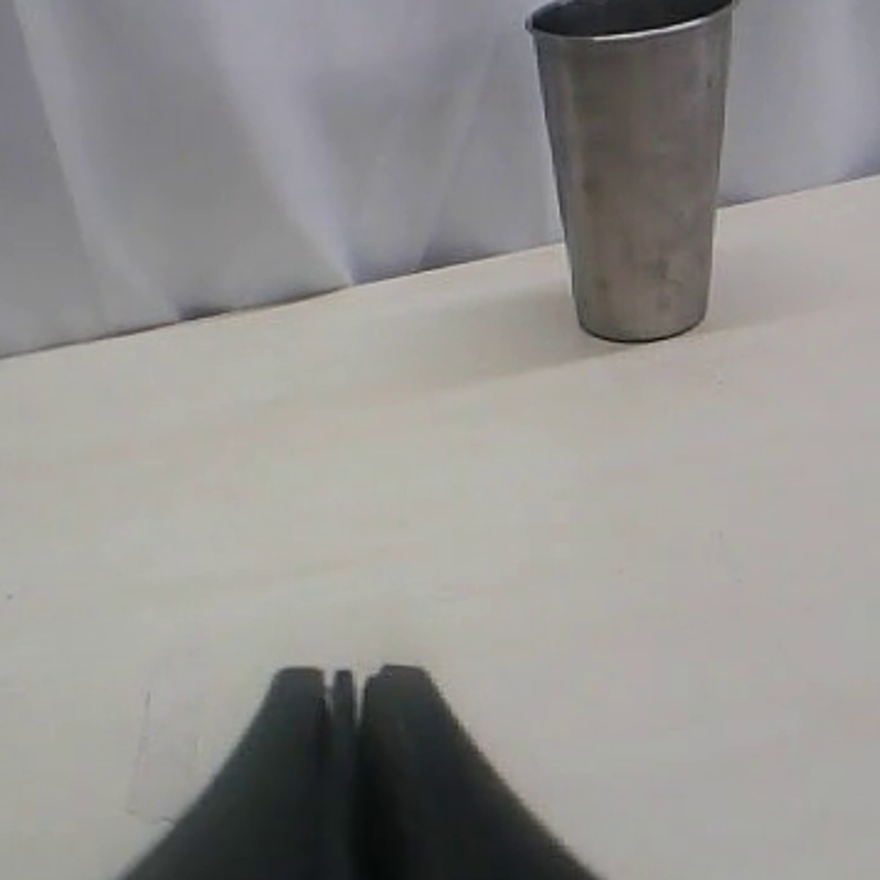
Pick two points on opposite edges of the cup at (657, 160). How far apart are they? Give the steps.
Physical size: about 7.2 cm
Endpoints: (550, 160), (721, 160)
Apparent size = 721 - 550 = 171 px
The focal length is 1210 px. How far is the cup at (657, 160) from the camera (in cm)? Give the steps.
Depth = focal length * physical size / apparent size = 1210 * 7.2 / 171 = 50.9 cm
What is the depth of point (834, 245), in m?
0.617
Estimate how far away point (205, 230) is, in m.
0.643
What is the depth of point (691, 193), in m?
0.526
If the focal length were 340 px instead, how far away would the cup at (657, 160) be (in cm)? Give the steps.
Depth = focal length * physical size / apparent size = 340 * 7.2 / 171 = 14.3 cm
